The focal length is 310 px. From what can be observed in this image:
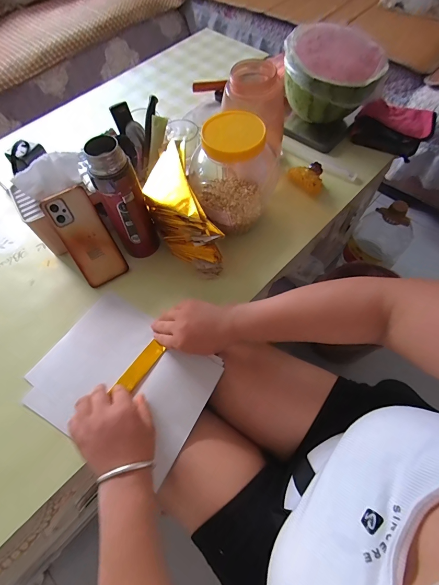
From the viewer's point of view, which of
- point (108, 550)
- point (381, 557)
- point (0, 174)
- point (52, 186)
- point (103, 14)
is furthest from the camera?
point (103, 14)

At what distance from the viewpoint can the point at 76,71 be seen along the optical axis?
117.1cm

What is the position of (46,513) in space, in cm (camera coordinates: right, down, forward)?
(-24.1, 30.9, 42.9)

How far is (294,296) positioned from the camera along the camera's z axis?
41.4cm

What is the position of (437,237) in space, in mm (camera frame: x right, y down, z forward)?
(826, -209, 1163)

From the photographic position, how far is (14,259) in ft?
1.966

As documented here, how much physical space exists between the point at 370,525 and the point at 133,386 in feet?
1.126

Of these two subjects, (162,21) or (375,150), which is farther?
(162,21)

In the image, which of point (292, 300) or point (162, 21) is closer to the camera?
point (292, 300)

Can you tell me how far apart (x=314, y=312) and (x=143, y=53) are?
1.443 m

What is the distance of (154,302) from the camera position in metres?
0.559

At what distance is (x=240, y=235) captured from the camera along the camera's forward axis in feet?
1.922

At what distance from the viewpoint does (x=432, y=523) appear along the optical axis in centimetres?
21.6

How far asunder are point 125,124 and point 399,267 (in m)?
1.157

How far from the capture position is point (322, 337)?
40.5 cm

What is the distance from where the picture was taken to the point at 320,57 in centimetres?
59.8

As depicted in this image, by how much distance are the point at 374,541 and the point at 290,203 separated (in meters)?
0.510

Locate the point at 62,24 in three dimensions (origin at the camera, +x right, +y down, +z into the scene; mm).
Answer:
(-608, -1036, 1188)

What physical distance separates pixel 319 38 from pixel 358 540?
0.846m

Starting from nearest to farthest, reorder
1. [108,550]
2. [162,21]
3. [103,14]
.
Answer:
1. [108,550]
2. [103,14]
3. [162,21]

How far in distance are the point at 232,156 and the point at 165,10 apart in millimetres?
1346

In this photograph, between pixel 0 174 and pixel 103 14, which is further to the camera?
pixel 103 14

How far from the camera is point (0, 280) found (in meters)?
0.578
